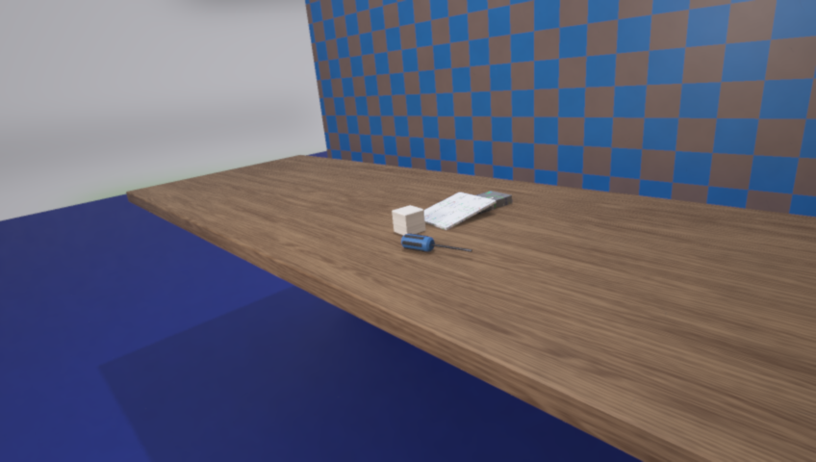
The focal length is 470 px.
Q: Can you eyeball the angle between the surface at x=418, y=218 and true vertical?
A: 0°.
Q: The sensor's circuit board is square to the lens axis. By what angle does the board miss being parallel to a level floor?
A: 71°.
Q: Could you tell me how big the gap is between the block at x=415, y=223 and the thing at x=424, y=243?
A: 3.8 centimetres.
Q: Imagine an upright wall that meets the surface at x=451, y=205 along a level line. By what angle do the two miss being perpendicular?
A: 9°.
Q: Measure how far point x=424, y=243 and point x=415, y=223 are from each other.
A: 8.6 centimetres.
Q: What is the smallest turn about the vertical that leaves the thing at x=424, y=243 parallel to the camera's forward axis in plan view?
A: 54°.
